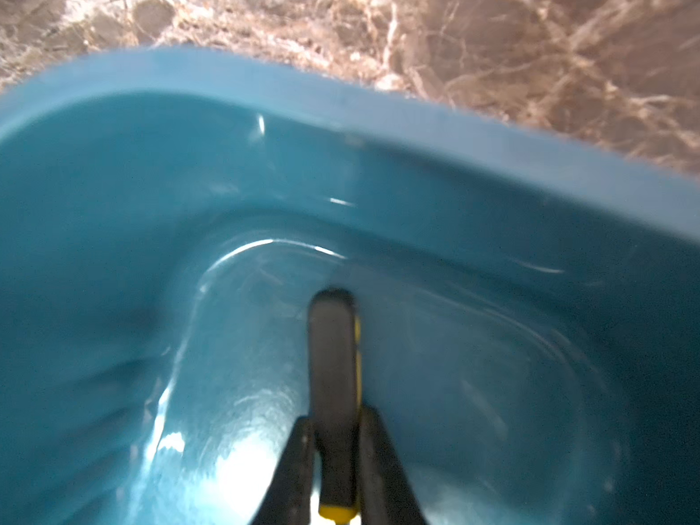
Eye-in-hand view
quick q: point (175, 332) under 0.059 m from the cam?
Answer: No
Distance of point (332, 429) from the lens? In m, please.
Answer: Approx. 0.085 m
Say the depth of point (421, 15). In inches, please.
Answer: Approx. 4.0 in
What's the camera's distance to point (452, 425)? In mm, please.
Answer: Approx. 94 mm
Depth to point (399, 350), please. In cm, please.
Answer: Approx. 9.5 cm
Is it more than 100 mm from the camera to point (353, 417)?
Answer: No
